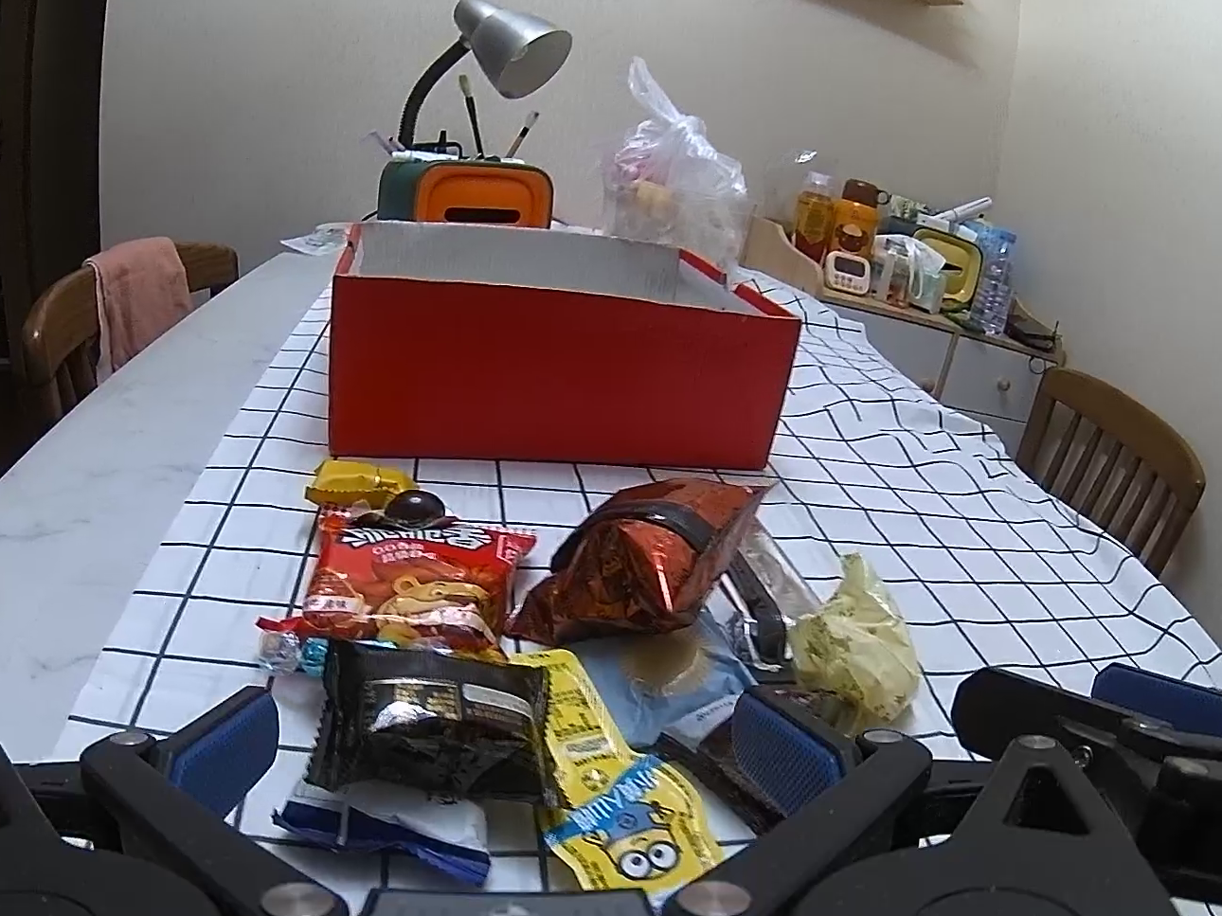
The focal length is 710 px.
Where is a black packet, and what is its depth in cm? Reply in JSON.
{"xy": [422, 719], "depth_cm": 18.4}
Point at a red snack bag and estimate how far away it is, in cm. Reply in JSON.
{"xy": [406, 586], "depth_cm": 25.8}
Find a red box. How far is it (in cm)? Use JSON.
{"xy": [495, 343], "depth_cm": 37.4}
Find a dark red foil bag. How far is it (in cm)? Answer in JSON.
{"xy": [648, 556], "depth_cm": 24.0}
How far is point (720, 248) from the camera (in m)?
0.85
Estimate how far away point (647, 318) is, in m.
0.37
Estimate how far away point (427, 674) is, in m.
0.20
